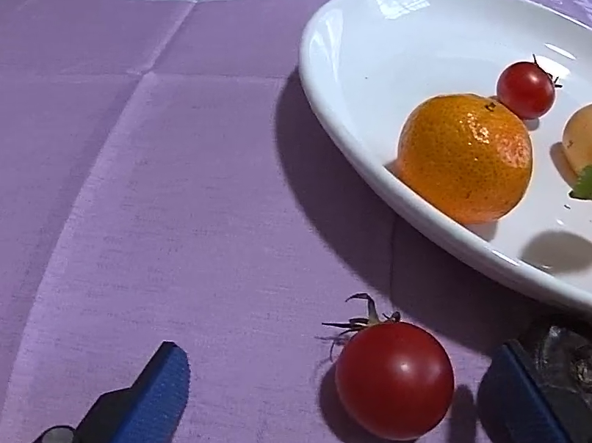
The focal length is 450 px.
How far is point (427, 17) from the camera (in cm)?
25.9
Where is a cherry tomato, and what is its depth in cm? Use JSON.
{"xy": [524, 85], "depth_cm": 20.3}
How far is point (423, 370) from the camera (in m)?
0.11
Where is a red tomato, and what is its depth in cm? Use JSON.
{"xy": [394, 373], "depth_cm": 10.7}
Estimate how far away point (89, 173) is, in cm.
16.6
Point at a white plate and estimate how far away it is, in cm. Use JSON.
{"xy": [382, 49], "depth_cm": 23.2}
